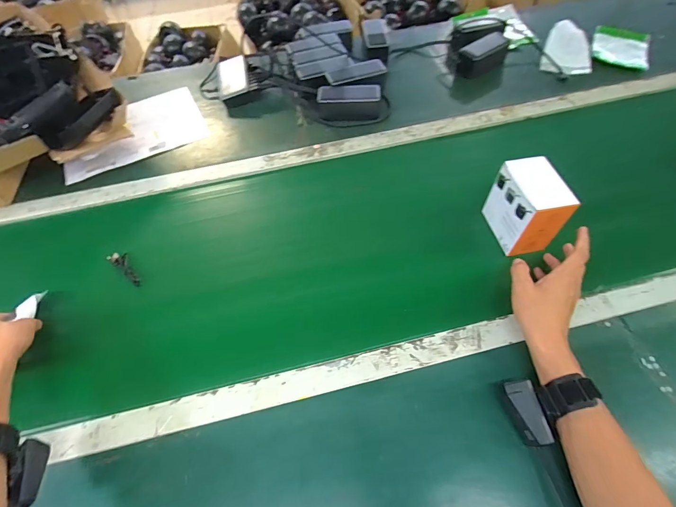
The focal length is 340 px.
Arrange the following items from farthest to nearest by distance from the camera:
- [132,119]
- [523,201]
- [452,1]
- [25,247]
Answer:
1. [452,1]
2. [132,119]
3. [25,247]
4. [523,201]

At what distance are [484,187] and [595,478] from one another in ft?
1.426

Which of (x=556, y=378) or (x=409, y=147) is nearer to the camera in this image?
(x=556, y=378)

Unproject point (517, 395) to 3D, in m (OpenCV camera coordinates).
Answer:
(0.207, 0.164, 0.399)

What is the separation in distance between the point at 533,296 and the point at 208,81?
83.9 cm

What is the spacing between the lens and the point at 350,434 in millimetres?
426

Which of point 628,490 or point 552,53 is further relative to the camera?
point 552,53

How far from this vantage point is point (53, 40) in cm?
69.4

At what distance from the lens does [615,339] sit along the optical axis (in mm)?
469

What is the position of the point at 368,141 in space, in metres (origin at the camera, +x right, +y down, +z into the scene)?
(0.063, -0.232, 0.711)

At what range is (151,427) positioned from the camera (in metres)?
0.431

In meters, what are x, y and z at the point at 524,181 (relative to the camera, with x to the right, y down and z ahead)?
(0.271, -0.105, 0.502)

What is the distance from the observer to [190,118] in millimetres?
782

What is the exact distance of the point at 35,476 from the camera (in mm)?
358

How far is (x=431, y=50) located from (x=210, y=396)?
2.949ft

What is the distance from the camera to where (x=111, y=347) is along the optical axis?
1.733 ft

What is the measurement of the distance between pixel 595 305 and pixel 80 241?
3.073ft

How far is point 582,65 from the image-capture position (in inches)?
31.73

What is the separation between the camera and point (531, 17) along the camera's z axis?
1008 mm

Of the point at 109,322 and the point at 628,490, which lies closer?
the point at 628,490

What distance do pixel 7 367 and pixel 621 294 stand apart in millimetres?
786

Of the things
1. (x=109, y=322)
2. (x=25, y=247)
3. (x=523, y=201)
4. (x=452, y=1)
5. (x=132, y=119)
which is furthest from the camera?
(x=452, y=1)

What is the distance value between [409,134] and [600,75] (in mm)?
493
